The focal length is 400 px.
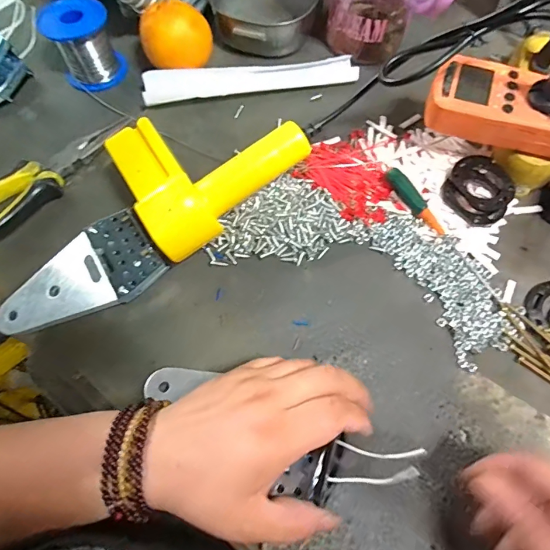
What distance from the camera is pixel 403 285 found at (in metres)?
0.34

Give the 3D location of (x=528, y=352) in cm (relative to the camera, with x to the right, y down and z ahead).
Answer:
(19.8, 6.0, 31.0)

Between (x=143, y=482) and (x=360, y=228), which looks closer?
(x=143, y=482)

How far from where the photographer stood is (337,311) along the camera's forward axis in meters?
0.33

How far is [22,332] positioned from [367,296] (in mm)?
274

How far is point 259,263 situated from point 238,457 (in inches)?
6.65

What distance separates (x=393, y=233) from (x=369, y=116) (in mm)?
142

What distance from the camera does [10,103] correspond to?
421mm

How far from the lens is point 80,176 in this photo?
0.39m

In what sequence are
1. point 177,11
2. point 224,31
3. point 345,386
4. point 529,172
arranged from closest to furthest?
point 345,386, point 529,172, point 177,11, point 224,31

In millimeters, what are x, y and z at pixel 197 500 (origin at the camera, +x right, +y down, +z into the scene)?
(-41, 120, 222)

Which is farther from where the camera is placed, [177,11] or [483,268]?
[177,11]

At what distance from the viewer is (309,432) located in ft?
0.74

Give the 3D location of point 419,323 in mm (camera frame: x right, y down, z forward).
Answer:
(118, 39, 325)

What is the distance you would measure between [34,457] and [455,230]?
350 mm

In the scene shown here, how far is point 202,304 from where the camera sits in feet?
1.09

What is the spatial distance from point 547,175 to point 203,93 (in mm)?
342

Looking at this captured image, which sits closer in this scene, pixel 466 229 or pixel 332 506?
pixel 332 506

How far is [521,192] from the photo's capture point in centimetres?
36.1

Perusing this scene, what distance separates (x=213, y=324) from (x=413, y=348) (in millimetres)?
161

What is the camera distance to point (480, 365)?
1.009ft

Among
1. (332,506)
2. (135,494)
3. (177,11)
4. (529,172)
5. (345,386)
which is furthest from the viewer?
(177,11)

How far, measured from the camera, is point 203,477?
0.726ft
